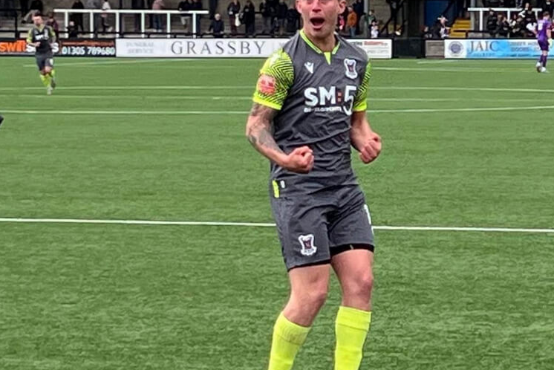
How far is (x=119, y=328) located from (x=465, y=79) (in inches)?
1194

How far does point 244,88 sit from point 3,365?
26833 millimetres

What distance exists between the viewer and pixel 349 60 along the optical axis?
6995 millimetres

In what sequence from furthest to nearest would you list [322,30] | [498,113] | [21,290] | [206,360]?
[498,113] > [21,290] > [206,360] > [322,30]

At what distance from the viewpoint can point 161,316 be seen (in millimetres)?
9405

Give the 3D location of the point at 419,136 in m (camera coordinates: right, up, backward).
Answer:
(2.04, 0.70, -22.16)

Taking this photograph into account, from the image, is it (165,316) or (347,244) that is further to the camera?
(165,316)

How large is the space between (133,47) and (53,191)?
3990 centimetres

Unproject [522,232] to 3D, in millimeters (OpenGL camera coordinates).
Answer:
(2025, -389, -12731)

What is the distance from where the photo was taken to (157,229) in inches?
513

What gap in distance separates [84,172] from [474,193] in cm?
468

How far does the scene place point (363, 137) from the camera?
7.11m

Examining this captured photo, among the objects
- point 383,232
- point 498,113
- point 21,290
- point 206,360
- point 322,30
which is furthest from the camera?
point 498,113

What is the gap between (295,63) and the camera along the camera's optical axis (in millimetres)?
6836

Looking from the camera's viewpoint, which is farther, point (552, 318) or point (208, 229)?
point (208, 229)

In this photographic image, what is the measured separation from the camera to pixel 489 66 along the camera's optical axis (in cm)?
4676

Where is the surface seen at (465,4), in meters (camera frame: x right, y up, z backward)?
(7.31, 6.99, -59.88)

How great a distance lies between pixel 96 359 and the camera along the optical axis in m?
8.31

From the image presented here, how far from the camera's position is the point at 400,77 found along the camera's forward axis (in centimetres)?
3946

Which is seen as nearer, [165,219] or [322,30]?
[322,30]

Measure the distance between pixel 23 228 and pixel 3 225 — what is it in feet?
0.85

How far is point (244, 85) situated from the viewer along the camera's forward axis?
1408 inches

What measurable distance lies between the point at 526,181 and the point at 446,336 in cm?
791
